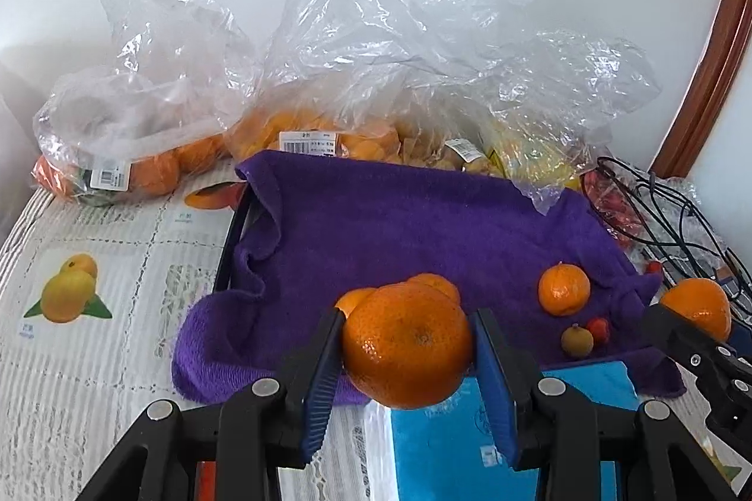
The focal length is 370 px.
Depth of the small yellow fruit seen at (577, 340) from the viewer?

24.2 centimetres

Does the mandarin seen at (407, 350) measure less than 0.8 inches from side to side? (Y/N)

N

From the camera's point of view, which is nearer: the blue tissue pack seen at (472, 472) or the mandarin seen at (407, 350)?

the mandarin

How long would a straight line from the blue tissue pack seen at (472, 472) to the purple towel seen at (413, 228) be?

21.9 centimetres

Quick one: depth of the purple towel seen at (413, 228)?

31.9 centimetres

